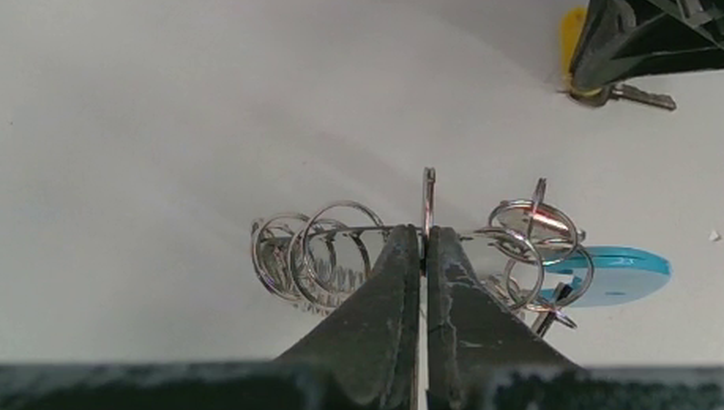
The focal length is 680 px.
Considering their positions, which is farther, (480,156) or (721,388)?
(480,156)

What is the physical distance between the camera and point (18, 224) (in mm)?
365

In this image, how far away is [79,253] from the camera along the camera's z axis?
1.163ft

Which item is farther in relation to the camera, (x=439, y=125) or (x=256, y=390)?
(x=439, y=125)

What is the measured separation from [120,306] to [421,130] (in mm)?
169

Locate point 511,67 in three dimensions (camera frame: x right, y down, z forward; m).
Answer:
(0.077, -0.071, 0.338)

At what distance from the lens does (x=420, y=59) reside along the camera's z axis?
348mm

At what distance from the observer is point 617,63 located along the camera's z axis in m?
0.286

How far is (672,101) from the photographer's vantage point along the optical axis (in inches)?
12.46

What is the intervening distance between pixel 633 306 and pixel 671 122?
3.64 inches

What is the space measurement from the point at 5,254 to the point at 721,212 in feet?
1.149

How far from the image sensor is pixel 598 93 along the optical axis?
12.74 inches

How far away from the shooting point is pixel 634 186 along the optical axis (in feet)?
1.023

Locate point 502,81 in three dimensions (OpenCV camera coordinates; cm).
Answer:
(7.2, -6.3, 33.7)

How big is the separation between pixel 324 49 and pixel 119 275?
0.152m

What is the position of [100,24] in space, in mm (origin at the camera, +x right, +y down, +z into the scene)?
(-144, -101, 388)

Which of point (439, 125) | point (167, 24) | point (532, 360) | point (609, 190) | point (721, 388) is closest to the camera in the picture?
point (721, 388)

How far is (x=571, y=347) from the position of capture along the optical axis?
0.300m

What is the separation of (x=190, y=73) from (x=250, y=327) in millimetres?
139

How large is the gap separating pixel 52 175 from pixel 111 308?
0.079 metres

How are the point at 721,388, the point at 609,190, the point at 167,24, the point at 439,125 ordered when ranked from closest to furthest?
the point at 721,388 → the point at 609,190 → the point at 439,125 → the point at 167,24

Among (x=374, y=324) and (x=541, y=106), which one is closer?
(x=374, y=324)

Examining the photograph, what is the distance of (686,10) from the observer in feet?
0.700
